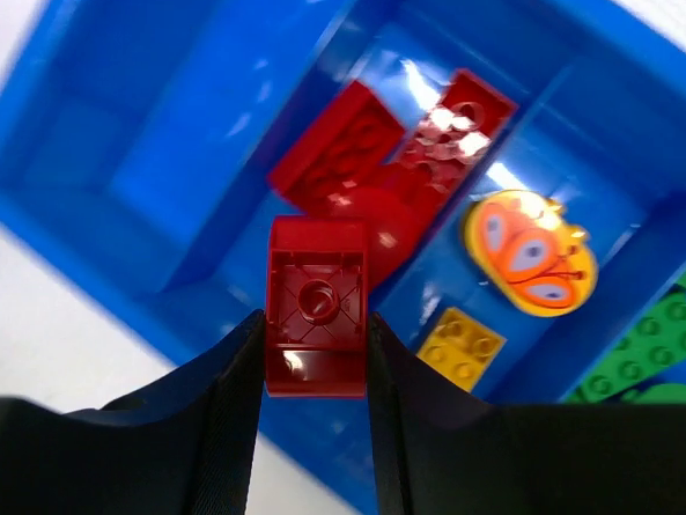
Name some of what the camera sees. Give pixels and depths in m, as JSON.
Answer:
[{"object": "red lego", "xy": [315, 336], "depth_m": 0.136}, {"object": "yellow brick", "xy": [462, 340], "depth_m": 0.225}]

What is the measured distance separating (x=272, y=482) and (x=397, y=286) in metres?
0.149

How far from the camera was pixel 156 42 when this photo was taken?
0.727 ft

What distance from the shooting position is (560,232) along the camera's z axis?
0.199 m

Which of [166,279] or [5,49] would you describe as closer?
[166,279]

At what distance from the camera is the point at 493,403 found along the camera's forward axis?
0.755ft

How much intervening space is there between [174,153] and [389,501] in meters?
0.222

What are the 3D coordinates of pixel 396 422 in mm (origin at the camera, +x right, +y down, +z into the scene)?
(9, 29, 79)

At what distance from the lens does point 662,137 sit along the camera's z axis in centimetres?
17.5

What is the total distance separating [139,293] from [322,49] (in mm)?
127

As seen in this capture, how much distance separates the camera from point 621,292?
0.199 meters

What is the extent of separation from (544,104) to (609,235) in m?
0.073

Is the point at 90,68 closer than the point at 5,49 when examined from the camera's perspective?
Yes

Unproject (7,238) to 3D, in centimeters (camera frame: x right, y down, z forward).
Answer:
(-21.1, -1.2, 27.9)

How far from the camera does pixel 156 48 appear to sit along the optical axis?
224mm

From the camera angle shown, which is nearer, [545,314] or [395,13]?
[545,314]

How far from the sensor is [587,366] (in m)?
0.184

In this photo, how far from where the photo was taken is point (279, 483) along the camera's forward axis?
10.67 inches
